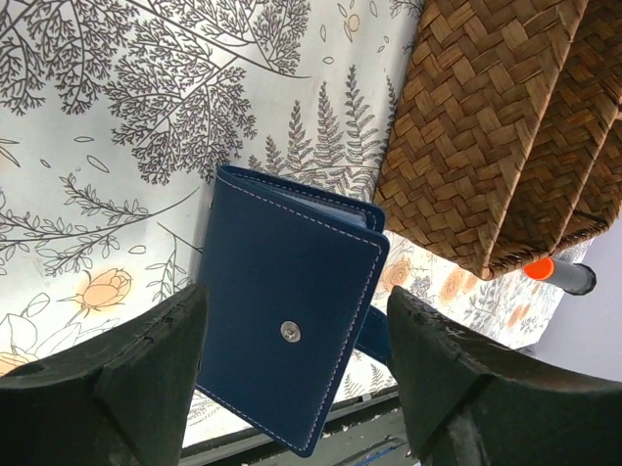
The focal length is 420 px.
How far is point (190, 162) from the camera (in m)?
0.169
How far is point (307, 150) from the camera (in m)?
0.208
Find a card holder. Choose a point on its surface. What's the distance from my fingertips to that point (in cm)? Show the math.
Where the fingertips would meet: pixel (294, 292), depth ≈ 14.9 cm
Card holder: pixel (294, 256), depth ≈ 16.2 cm
Ahead = object depth - fingertip depth = 16.2 - 14.9 = 1.3 cm
Right of the fingertips ≈ 0.0 cm
Down from the fingertips ≈ -1.2 cm
Total distance = √(ahead² + right² + down²) = √(1.3² + 0.0² + (-1.2)²) = 1.8 cm
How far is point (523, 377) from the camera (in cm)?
6.9
